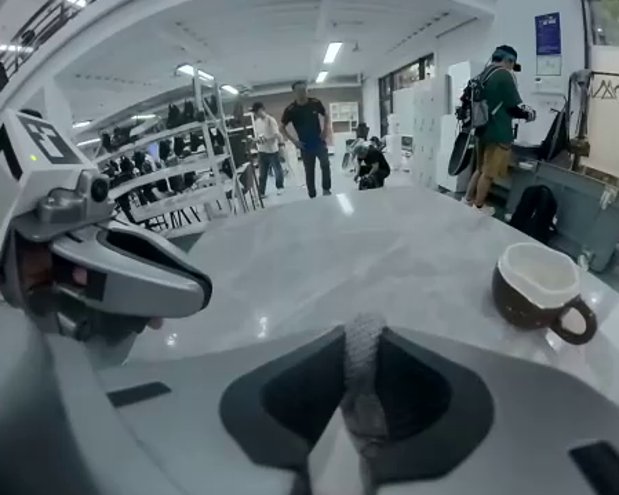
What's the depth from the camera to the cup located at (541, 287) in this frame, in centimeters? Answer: About 12.0 cm.
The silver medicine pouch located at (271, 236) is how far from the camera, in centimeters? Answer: No silver medicine pouch in this image.
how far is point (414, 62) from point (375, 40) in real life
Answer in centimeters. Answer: About 93.2 cm.
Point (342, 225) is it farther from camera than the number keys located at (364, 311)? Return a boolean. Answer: Number keys not visible.
